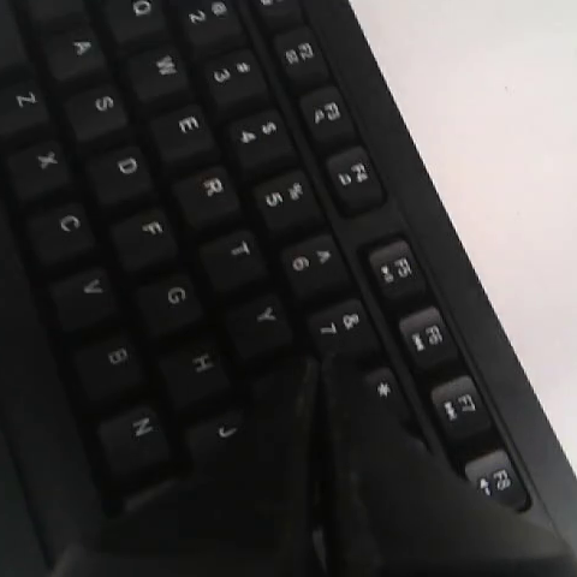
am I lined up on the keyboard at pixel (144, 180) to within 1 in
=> no
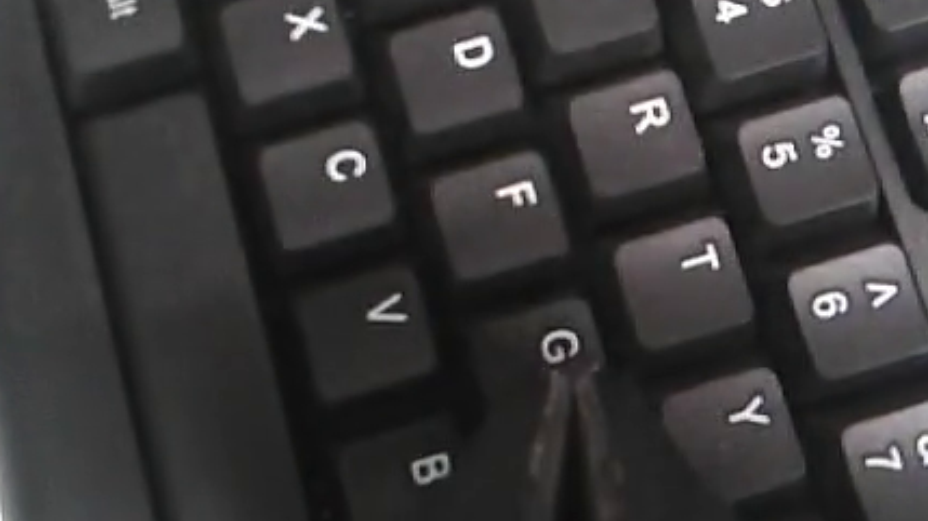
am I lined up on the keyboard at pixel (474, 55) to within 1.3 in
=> no
